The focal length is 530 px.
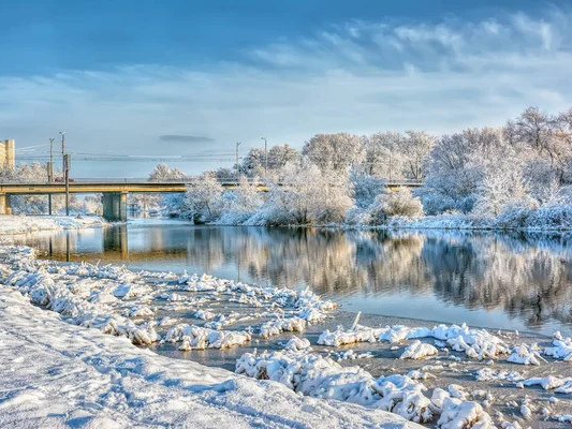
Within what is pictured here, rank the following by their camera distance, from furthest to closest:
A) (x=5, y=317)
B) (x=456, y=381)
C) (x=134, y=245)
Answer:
1. (x=134, y=245)
2. (x=5, y=317)
3. (x=456, y=381)

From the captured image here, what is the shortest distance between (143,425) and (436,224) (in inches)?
1956

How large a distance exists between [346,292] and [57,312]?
8776mm

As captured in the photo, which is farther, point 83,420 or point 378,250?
point 378,250

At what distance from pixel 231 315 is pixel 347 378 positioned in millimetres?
5362

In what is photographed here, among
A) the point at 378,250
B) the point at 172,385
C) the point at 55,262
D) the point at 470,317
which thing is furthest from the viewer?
the point at 378,250

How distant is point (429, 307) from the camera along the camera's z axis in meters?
14.9

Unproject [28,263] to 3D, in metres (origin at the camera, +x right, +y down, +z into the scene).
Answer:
(-10.62, 2.02, 21.85)

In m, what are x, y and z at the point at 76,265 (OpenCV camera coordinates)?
(-8.66, 2.11, 21.93)

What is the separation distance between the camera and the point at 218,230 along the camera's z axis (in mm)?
55149

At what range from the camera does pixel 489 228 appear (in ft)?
159

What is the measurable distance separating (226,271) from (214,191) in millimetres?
52967

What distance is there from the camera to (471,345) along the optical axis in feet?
31.3

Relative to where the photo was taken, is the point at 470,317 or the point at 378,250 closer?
the point at 470,317

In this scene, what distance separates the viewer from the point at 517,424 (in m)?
6.26

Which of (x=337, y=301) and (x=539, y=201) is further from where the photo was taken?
(x=539, y=201)

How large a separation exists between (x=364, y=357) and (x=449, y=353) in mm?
1550

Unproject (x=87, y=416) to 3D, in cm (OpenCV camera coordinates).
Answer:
(-196, 200, 523)

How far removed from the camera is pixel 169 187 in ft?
258

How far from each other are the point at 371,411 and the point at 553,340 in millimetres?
6054

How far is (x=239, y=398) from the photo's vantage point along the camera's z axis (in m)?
6.13

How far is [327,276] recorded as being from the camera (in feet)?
69.1

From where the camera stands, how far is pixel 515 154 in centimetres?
6331
